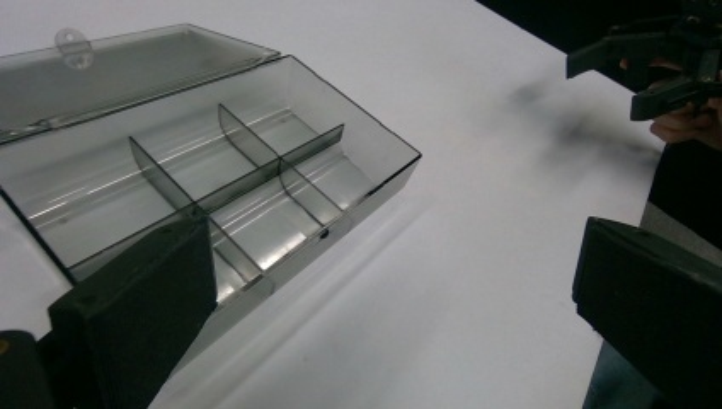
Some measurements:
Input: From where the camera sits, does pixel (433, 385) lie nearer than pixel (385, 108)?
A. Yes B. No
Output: A.
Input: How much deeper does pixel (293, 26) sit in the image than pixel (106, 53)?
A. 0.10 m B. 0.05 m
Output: A.
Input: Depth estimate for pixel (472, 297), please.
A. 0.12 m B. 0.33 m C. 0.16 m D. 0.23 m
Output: D.
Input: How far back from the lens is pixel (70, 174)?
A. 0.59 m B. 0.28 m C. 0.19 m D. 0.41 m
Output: C.
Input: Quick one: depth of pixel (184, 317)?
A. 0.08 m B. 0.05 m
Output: A.
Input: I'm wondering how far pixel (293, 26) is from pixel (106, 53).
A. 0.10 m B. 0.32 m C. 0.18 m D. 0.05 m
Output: C.
